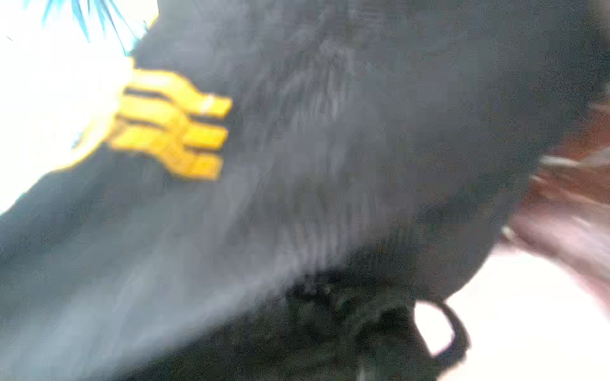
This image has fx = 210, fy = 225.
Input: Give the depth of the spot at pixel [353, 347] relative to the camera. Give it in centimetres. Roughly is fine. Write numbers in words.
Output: six centimetres
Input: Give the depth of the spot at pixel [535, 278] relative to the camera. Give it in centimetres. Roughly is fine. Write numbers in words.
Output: ten centimetres
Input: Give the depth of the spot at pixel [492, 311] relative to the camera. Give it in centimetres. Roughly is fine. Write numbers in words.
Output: eleven centimetres
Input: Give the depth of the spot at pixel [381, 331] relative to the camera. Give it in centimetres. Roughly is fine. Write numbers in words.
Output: six centimetres
